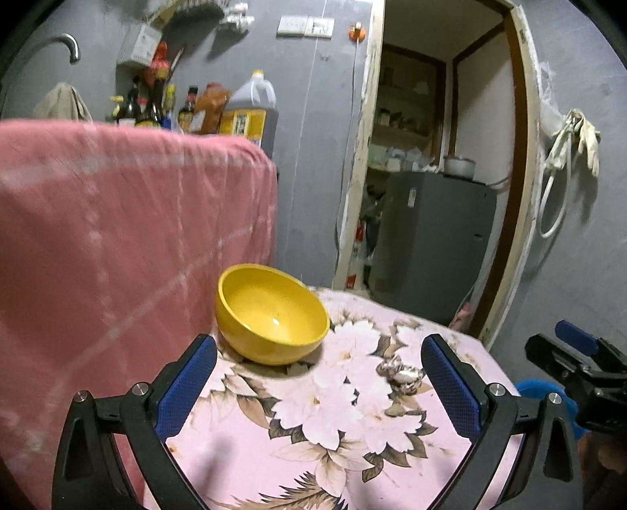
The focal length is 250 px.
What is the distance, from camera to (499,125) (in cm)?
97.0

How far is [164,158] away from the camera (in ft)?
0.503

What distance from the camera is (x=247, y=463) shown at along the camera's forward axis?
0.136 m

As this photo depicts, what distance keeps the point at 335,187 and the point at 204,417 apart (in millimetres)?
639

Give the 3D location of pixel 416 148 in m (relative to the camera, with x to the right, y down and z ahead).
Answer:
(0.867, -0.912, 1.815)

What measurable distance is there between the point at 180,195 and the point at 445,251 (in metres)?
1.188

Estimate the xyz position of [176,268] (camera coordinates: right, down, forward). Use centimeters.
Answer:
(-12.4, 1.1, 19.9)

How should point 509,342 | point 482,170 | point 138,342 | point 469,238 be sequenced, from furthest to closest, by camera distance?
point 482,170 → point 469,238 → point 509,342 → point 138,342

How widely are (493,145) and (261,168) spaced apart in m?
1.412

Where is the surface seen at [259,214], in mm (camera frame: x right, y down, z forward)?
(-103, -77, 459)

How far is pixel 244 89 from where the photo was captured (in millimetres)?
486

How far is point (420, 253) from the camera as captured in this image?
3.590 feet

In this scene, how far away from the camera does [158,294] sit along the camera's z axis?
0.562ft

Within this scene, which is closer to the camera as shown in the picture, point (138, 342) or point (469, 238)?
point (138, 342)

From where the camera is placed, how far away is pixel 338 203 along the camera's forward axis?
700 mm

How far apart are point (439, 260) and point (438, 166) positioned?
91.6 cm

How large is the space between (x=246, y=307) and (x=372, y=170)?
5.632 feet

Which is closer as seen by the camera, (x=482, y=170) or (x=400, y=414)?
(x=400, y=414)

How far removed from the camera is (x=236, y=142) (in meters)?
0.347

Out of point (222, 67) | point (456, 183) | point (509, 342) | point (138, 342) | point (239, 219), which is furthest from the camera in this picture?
point (456, 183)

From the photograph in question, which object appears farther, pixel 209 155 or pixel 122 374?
pixel 209 155

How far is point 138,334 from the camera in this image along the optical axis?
14.4 centimetres

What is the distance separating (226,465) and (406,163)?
2.106 m
